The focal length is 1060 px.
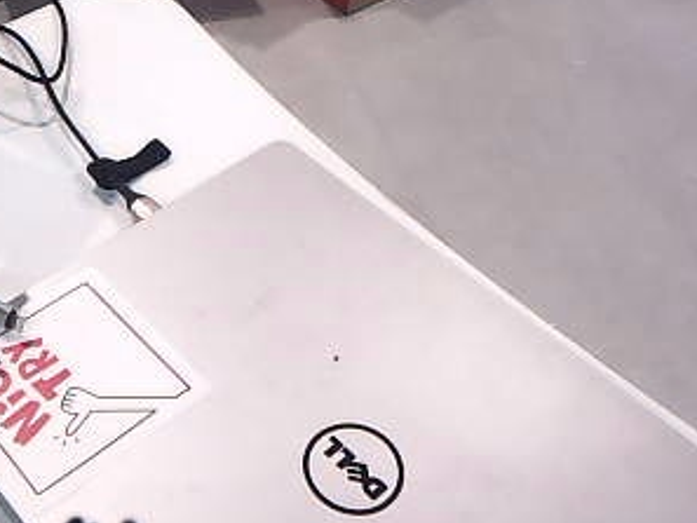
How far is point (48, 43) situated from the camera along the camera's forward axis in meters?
0.631

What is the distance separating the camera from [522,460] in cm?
45.5

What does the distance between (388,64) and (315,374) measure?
4.361ft

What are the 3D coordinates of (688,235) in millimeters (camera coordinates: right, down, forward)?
(462, -40, 1550)

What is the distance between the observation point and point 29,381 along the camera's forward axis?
45.1cm

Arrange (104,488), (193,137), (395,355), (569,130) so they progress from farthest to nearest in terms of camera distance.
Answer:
(569,130)
(193,137)
(395,355)
(104,488)

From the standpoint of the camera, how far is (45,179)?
0.558 metres

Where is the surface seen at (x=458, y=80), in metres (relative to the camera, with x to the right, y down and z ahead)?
(0.176, -0.290, 1.726)

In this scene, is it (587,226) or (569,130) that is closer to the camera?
(587,226)

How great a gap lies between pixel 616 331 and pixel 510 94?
462 mm

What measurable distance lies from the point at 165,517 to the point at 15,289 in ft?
0.498

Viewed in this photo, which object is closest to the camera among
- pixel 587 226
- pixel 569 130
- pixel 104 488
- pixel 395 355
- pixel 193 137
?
pixel 104 488

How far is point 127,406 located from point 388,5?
59.00 inches

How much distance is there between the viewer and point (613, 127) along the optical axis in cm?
168.5

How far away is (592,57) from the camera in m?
1.799

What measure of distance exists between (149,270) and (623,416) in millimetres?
215

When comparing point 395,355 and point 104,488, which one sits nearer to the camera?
point 104,488

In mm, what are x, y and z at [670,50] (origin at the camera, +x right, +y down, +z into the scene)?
(528, -352, 1831)

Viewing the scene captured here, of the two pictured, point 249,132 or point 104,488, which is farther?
point 249,132

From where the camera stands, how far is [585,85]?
175.0cm

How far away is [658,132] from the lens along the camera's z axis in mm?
1685

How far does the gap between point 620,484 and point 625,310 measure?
1.026m

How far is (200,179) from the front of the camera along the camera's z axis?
0.569 m
